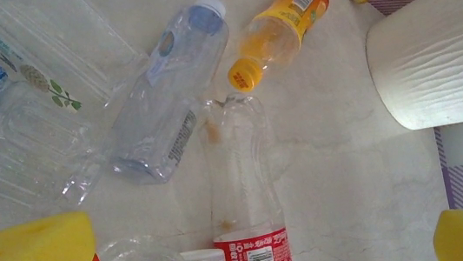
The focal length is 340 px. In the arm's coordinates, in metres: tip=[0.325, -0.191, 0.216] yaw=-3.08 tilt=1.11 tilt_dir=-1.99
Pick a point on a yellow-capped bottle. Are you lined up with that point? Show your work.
Yellow-capped bottle: pixel (272, 38)
Going straight down, the gripper lands at: (56, 253)
Gap right in the picture ~ 0.142 m
Gap up in the picture ~ 0.210 m
Picture right, in the arm's axes = (cos(yaw), sin(yaw)) = (cos(-3.08), sin(-3.08)) = (-0.998, -0.062)
Picture up, in the arm's axes = (-sin(yaw), cos(yaw)) = (0.062, -0.998)
Move = gap right * picture right + gap up * picture up = 0.142 * (-0.998, -0.062) + 0.210 * (0.062, -0.998) = (-0.129, -0.218) m
New position = tip + move = (0.325, -0.191) + (-0.129, -0.218) = (0.196, -0.409) m
Distance to move = sqrt((-0.129)**2 + (-0.218)**2) = 0.253 m
Lined up (within 0.02 m)? 0.253 >= 0.02, so no
